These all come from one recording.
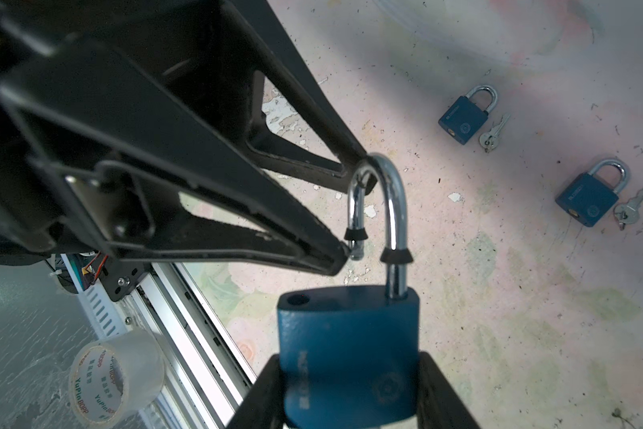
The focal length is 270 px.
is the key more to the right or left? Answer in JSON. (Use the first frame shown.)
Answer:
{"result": "right"}
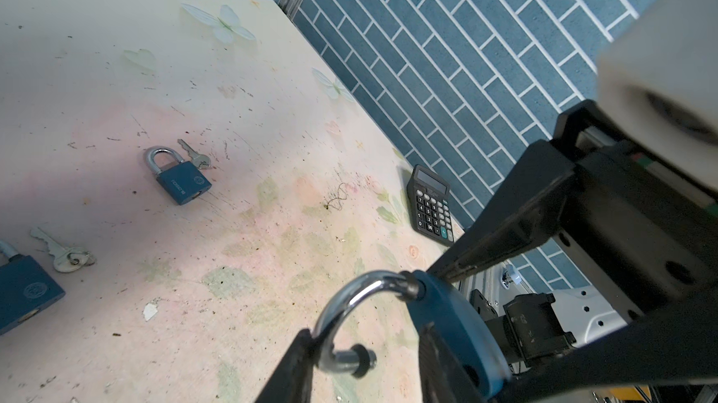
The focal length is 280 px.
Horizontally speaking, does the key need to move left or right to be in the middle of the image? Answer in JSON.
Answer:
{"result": "right"}
